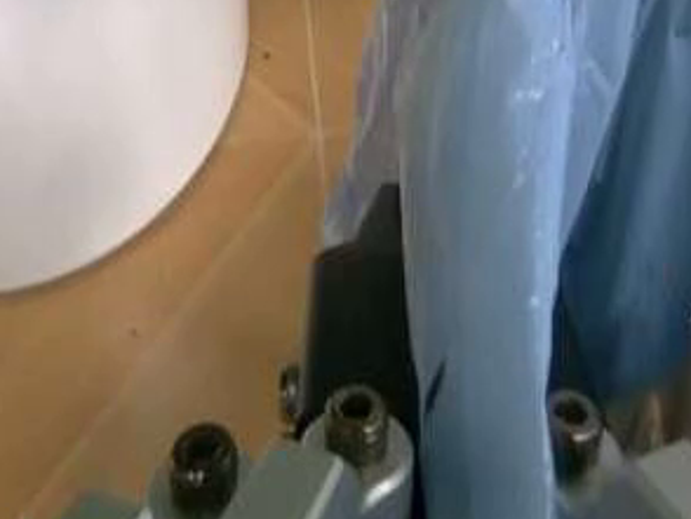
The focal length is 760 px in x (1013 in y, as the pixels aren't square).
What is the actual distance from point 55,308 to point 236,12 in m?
0.191

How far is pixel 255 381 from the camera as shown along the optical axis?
1.620 feet

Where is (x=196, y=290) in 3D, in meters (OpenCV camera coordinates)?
(-0.100, 0.015, 0.517)

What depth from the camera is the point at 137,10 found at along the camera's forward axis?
407 mm

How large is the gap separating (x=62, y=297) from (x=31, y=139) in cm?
11.9

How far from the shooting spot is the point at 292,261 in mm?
525

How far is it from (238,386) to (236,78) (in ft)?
0.554

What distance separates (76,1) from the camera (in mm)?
374

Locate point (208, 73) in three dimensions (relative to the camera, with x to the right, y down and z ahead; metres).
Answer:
(-0.089, -0.091, 0.496)

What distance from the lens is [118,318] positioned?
50.8 centimetres

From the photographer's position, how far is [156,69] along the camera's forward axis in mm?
443

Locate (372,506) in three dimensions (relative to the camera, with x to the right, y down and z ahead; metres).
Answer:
(0.003, 0.023, 0.094)

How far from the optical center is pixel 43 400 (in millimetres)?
486

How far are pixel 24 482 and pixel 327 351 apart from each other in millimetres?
415

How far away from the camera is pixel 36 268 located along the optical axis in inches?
19.15

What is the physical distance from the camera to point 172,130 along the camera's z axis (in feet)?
1.594

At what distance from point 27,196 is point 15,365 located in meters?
0.098
